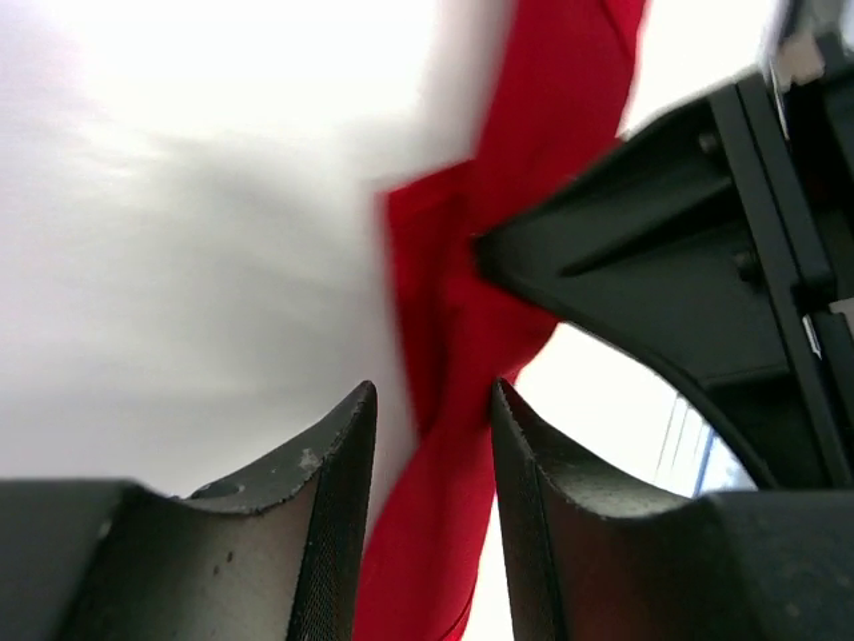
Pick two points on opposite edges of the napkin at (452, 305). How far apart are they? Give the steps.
True size: about 5.4 cm
Edge pixels: (394, 287), (551, 336)
Size in the image = sqrt((551 - 394)^2 + (336 - 287)^2) = 164 px
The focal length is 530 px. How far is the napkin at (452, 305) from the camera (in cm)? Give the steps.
Distance = focal length * true size / size in the image = 530 * 5.4 / 164 = 17.5 cm
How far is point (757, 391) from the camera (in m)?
0.10
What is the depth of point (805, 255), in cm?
9.2
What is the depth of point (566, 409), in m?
0.23
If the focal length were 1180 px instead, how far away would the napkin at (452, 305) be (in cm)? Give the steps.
Distance = focal length * true size / size in the image = 1180 * 5.4 / 164 = 38.9 cm
